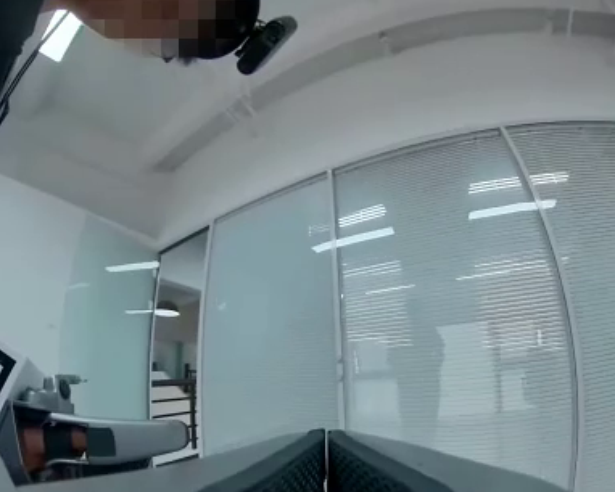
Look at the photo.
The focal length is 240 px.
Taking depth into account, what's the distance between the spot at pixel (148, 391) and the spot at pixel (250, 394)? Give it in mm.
1331 millimetres
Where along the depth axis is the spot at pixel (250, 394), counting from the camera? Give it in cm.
121 centimetres
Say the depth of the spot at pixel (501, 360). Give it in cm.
73 centimetres
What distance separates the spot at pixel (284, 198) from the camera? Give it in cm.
167 centimetres
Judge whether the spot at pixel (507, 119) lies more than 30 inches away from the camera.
yes
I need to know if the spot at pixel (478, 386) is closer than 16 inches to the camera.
no
